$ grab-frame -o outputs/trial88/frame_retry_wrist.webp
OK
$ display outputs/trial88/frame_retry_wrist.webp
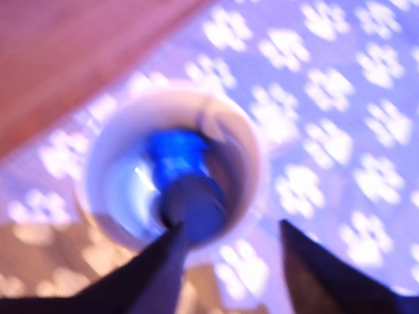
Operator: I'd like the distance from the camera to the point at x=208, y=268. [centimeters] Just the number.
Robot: 21.1
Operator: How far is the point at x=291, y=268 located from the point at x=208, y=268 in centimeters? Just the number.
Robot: 11.2
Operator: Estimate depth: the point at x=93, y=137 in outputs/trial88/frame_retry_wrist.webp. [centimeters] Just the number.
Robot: 15.0
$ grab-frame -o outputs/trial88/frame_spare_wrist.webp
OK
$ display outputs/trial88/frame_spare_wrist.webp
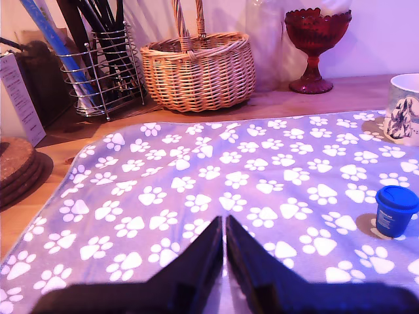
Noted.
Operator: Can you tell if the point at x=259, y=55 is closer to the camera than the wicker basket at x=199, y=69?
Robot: no
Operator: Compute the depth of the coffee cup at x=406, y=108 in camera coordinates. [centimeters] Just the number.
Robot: 39.7
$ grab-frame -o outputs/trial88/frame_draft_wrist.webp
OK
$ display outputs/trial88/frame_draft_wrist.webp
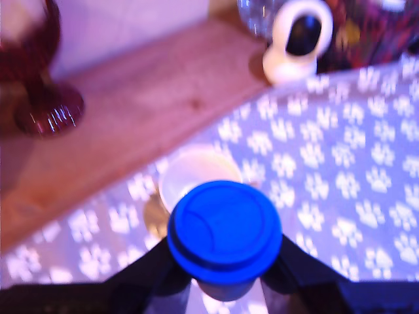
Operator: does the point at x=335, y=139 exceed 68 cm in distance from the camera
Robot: no
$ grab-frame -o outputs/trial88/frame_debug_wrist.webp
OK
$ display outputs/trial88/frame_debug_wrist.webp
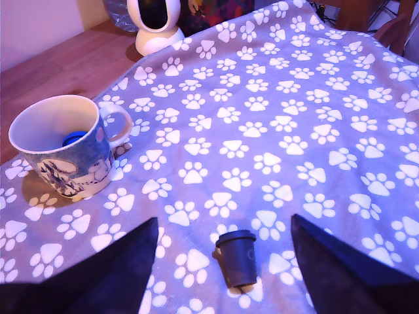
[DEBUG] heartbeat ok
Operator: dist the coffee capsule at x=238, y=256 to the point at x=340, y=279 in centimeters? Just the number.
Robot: 16.6
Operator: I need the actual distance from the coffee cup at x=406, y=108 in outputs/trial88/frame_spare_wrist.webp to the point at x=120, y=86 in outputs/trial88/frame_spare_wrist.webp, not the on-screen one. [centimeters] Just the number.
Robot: 49.1
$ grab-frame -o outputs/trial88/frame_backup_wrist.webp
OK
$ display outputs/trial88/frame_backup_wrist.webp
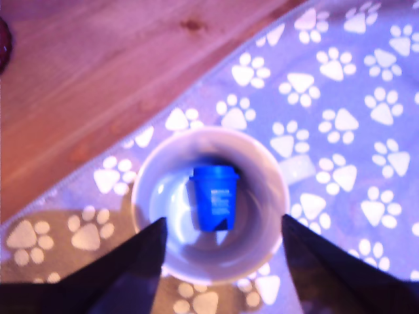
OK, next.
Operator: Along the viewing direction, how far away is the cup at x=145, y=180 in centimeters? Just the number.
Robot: 15.8
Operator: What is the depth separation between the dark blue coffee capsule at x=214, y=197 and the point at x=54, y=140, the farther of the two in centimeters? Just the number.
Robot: 4.6
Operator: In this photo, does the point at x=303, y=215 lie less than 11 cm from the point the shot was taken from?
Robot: no
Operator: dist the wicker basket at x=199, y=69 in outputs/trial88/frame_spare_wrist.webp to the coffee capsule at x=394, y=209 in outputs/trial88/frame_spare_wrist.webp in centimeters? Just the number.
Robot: 37.1
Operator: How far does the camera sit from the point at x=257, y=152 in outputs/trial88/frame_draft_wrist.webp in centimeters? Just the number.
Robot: 39.9
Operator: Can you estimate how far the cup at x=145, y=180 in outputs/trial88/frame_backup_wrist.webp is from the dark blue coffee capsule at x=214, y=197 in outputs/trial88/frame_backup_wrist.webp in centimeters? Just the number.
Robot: 5.4
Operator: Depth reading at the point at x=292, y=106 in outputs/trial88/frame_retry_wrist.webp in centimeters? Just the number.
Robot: 23.8
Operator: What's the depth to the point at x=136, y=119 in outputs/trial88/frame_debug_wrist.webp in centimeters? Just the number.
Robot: 39.5
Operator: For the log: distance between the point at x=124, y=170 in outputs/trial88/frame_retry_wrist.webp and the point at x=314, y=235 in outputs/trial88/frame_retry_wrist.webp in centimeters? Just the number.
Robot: 12.7
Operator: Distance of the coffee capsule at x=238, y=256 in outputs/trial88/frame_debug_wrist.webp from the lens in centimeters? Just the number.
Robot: 24.3
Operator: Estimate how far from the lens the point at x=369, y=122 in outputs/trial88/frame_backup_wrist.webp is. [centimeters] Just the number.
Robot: 24.7
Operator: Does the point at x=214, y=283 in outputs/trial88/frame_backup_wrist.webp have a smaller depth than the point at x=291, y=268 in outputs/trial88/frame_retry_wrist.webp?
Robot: no
